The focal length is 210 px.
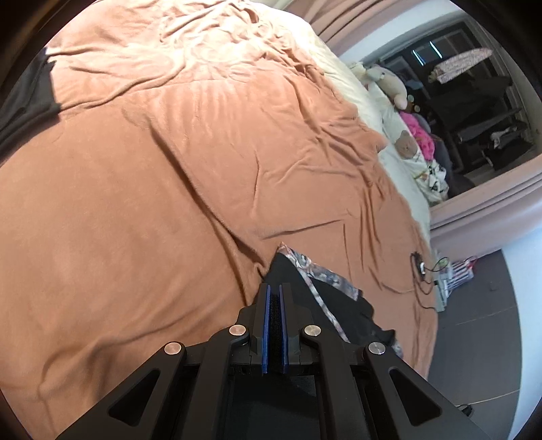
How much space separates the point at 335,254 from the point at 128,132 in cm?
36.8

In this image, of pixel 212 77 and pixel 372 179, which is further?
pixel 372 179

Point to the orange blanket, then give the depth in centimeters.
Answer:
(169, 202), 19.1 centimeters

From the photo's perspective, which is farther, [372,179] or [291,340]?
[372,179]

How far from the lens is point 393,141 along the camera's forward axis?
124.2cm

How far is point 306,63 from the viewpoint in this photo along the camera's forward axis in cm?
53.1

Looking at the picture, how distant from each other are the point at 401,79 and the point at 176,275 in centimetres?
257.2

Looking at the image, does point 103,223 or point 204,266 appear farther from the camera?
point 204,266

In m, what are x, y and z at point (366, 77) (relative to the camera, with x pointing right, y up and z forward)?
(0.644, 1.082, 1.012)

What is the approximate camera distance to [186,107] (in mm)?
247

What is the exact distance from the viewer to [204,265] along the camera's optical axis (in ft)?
0.640

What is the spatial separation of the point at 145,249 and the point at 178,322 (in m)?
0.070

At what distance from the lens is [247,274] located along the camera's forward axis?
219 millimetres

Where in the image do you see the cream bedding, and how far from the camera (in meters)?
(352, 84), 0.721 meters

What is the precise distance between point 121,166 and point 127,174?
0.043 ft

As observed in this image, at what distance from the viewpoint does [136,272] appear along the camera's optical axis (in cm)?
14.9

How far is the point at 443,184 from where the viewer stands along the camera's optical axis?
4.278 feet

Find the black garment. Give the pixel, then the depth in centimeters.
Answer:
[342, 304], 29.7 centimeters

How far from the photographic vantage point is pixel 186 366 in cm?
6.2

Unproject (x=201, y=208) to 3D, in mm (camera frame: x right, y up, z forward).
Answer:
(-76, 28, 214)
